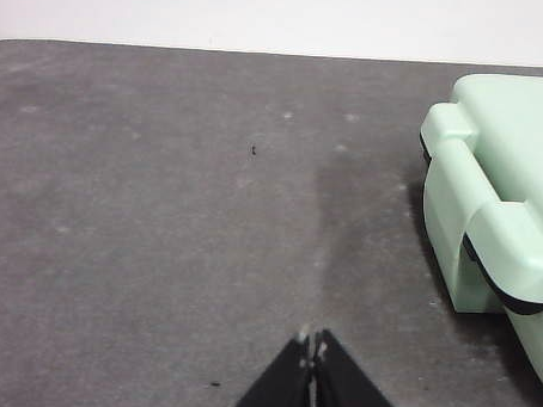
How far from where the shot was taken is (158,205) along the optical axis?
0.384 meters

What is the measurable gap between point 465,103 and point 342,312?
6.36 inches

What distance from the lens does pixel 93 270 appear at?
12.76 inches

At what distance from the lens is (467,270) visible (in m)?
0.275

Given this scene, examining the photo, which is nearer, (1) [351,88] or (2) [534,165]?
(2) [534,165]

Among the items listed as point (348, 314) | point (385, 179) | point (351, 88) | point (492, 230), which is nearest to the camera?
point (492, 230)

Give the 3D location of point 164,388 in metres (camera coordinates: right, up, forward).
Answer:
(-0.049, -0.086, 0.253)

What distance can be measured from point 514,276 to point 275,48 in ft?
1.766

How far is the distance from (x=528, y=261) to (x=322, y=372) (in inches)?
5.84

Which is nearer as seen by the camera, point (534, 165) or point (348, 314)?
point (534, 165)

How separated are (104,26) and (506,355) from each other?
0.605m

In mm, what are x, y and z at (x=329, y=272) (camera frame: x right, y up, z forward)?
(35, -42, 326)

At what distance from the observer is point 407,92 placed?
1.952 ft

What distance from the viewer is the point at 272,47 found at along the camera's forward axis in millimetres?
696

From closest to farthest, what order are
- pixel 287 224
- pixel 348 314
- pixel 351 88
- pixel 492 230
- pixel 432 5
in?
1. pixel 492 230
2. pixel 348 314
3. pixel 287 224
4. pixel 351 88
5. pixel 432 5

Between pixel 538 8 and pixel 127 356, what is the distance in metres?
0.643

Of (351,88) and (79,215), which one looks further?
(351,88)

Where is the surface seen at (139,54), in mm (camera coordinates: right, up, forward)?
(-157, 179, 674)

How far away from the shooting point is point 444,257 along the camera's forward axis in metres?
0.302

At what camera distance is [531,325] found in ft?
0.759

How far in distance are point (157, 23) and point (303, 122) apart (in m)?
0.279

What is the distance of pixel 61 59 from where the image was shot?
25.39 inches

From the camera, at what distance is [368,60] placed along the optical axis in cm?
69.0
